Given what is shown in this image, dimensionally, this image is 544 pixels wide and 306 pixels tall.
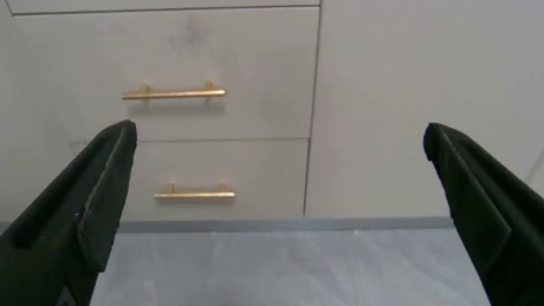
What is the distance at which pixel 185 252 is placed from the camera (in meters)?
0.843

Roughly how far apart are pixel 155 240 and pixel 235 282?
20.8 cm

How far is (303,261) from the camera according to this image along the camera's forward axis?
2.726 feet

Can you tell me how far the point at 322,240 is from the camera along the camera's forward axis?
862 millimetres

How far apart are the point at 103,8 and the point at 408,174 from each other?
0.577 m

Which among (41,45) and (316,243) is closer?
(41,45)

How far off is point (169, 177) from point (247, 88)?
0.248 metres

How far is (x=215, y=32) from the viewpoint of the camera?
518mm

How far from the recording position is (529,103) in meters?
0.624

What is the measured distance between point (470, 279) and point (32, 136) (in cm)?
87.5

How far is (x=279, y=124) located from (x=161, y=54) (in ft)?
0.706

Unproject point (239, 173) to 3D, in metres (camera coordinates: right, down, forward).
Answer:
(-0.060, 0.036, 0.709)

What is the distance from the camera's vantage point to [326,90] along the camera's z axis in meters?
0.591

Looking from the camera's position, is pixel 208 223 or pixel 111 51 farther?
pixel 208 223

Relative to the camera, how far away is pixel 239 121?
625 mm

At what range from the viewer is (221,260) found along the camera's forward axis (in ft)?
2.727

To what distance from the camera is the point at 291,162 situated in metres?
0.694

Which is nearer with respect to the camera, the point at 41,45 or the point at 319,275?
the point at 41,45

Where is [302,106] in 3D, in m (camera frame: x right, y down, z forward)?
(0.047, -0.073, 0.611)

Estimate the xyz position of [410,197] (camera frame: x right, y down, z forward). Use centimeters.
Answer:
(27.4, 8.8, 78.1)

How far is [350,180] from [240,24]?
0.367 metres
